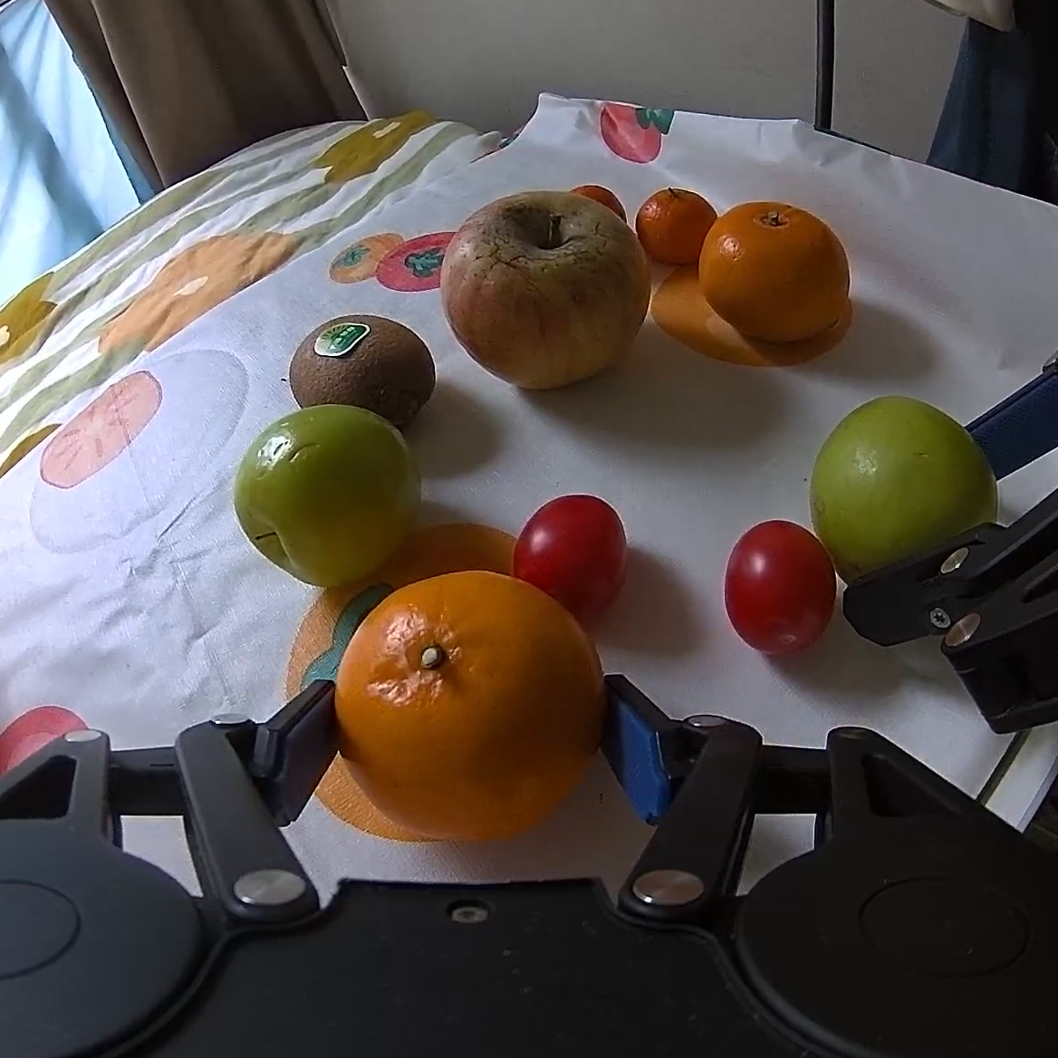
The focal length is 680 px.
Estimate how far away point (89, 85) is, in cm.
104.2
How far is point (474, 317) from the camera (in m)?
0.21
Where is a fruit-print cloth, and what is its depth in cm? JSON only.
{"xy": [100, 589], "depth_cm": 24.0}
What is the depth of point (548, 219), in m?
0.21
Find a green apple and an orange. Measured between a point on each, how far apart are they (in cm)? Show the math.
Green apple: at (327, 486), depth ~ 18.4 cm
Orange: at (468, 687), depth ~ 12.3 cm
Offset across the image ~ 5.7 cm
Depth offset = 18.4 - 12.3 = 6.1 cm
Total distance = sqrt(offset across the image**2 + depth offset**2) = sqrt(5.7**2 + 6.1**2) = 8.3 cm
